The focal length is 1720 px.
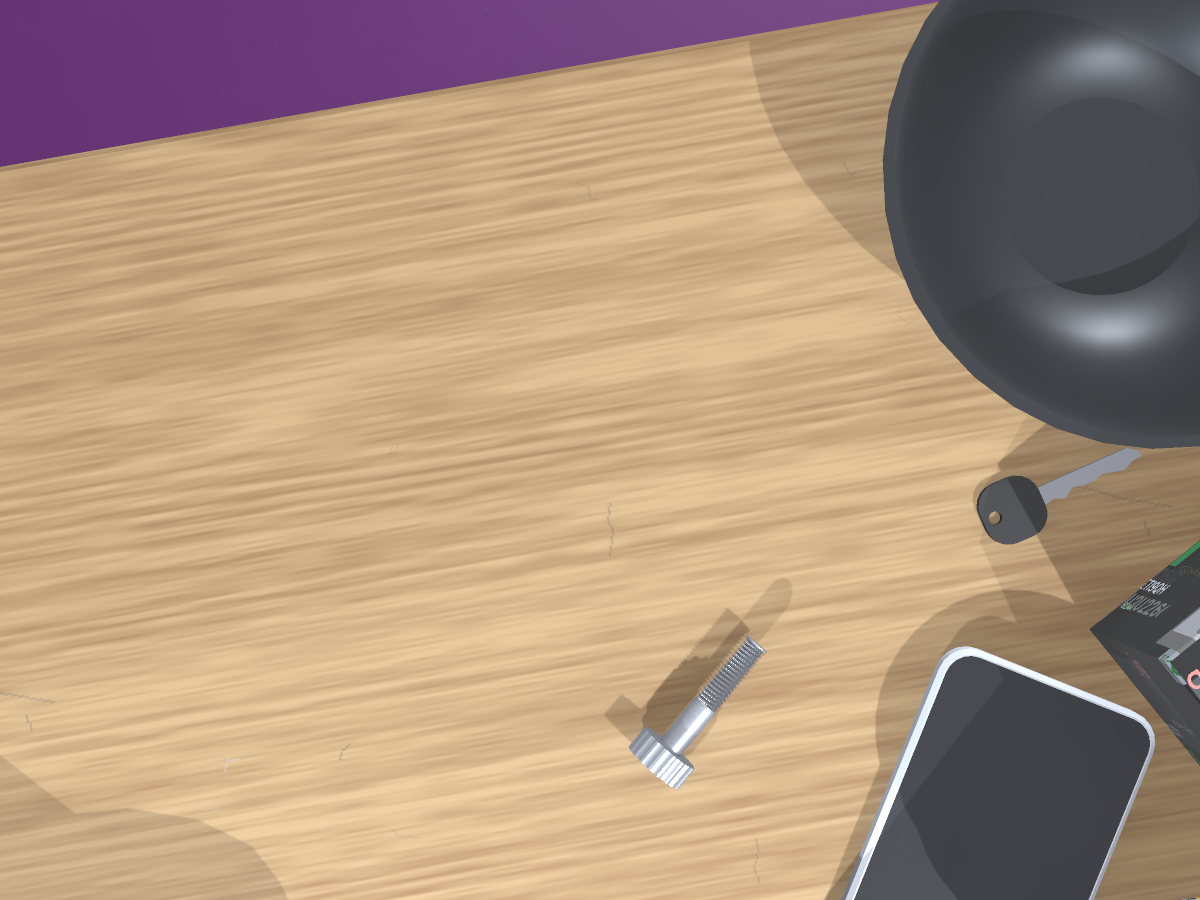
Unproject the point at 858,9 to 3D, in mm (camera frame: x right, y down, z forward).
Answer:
(187, -318, 1244)

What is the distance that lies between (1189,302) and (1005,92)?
0.08 meters

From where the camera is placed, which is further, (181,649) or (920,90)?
(181,649)

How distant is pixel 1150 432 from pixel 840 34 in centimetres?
15.2

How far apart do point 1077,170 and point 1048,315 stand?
4.4 cm

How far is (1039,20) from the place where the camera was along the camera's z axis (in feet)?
1.64

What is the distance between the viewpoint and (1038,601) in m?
0.52

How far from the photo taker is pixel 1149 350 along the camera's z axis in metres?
0.51

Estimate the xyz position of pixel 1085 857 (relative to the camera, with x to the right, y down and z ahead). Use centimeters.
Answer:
(14.5, 12.2, 51.4)

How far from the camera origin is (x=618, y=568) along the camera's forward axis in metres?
0.52

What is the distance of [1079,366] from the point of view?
50.2 cm

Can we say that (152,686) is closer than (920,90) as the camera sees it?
No

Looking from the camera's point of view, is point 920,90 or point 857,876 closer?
point 920,90

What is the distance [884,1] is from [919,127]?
0.80m

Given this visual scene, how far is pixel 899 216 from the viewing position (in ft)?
1.55

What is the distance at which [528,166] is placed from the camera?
518mm

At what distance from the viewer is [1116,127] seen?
514 mm
